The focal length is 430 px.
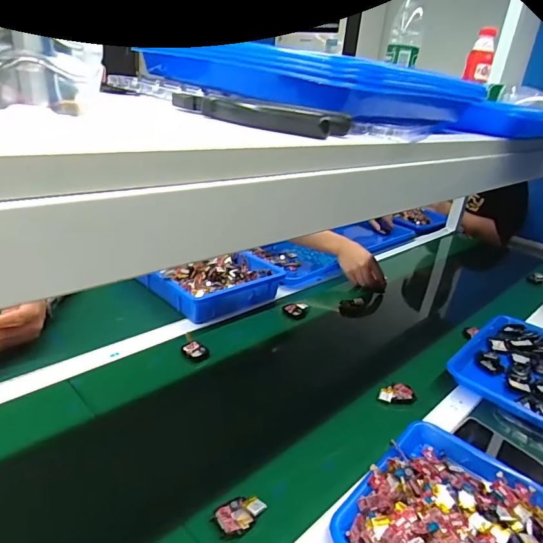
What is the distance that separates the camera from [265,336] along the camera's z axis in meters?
0.840

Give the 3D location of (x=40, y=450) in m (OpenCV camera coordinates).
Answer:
(-0.432, 0.335, 0.809)

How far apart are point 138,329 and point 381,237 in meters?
0.933

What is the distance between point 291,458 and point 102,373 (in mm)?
323

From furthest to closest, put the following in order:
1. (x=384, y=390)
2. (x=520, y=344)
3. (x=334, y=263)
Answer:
1. (x=334, y=263)
2. (x=520, y=344)
3. (x=384, y=390)

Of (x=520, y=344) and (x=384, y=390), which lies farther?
(x=520, y=344)

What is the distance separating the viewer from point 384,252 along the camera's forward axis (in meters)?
1.483

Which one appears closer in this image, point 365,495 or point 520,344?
point 365,495

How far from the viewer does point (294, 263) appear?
1.120 metres

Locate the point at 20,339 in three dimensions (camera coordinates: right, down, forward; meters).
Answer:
(-0.391, 0.106, 0.672)

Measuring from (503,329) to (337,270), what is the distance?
0.394 meters

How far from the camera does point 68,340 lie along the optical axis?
0.737 m

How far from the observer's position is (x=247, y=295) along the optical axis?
2.902 feet

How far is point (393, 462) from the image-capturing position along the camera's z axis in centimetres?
52.2

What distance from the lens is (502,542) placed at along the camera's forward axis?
0.462 meters

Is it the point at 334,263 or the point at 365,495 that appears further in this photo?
the point at 334,263

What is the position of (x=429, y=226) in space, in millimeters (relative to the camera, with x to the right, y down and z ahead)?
(559, -159, 1530)

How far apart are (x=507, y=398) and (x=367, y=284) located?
1.429ft

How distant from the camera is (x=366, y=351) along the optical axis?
178.0cm

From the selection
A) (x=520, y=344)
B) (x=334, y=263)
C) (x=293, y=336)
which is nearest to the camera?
(x=520, y=344)

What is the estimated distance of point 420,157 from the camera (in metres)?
0.352

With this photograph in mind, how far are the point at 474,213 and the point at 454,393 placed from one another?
4.413 feet

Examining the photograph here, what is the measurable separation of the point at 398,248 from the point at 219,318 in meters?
0.823
